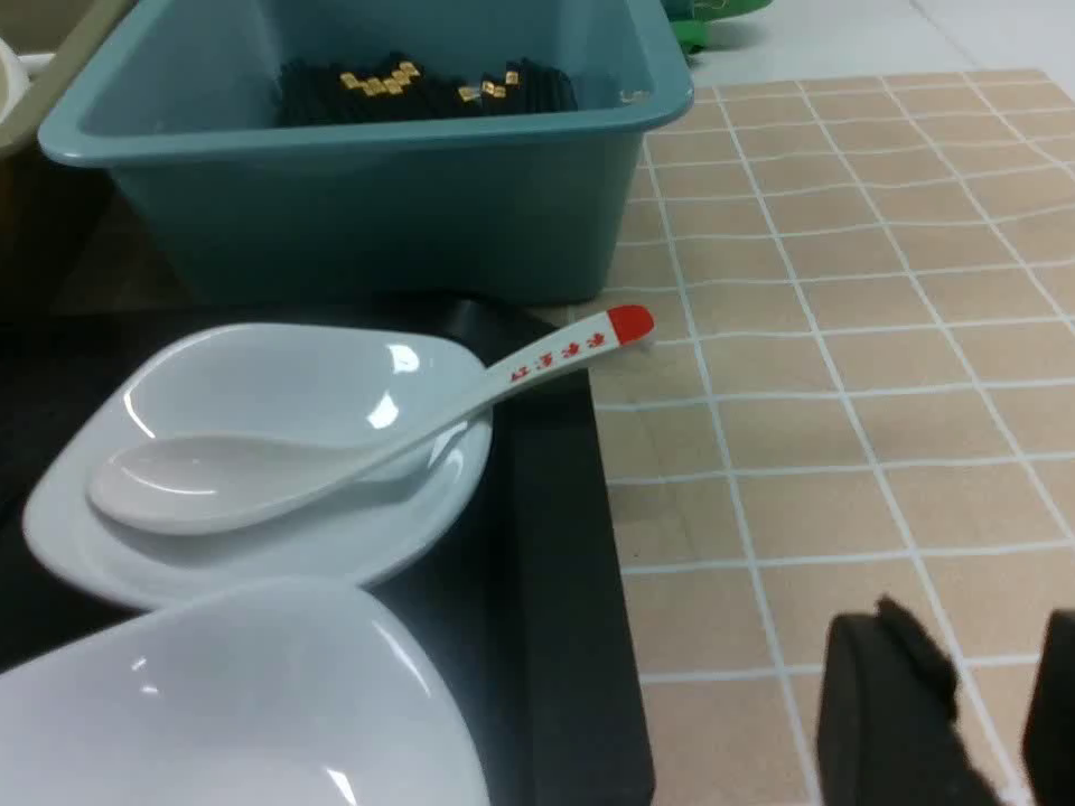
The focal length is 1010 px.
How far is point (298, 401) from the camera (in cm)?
33.8
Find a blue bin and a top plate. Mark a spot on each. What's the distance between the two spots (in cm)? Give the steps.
Blue bin: pixel (466, 205), depth ≈ 36.5 cm
Top plate: pixel (292, 382), depth ≈ 34.0 cm
Gap in the image plane ≈ 8.5 cm
Depth gap = 36.5 - 34.0 = 2.5 cm
Straight-line distance = √(gap in the image plane² + depth gap²) = √(8.5² + 2.5²) = 8.9 cm
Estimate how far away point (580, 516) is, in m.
0.273
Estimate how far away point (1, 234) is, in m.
0.365
